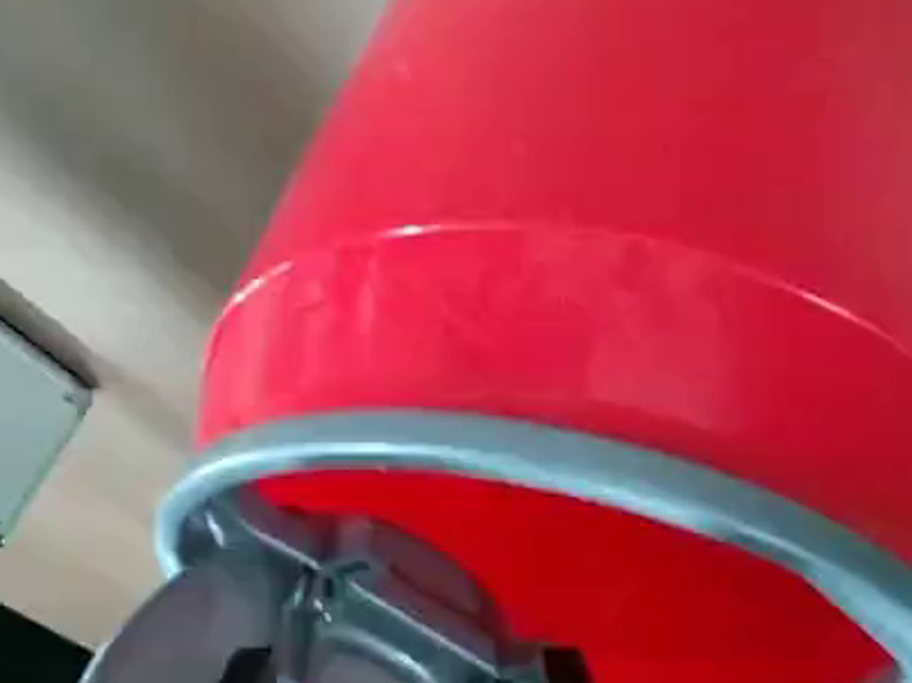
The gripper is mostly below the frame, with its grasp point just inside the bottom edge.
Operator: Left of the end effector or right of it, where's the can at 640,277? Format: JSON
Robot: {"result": "right"}
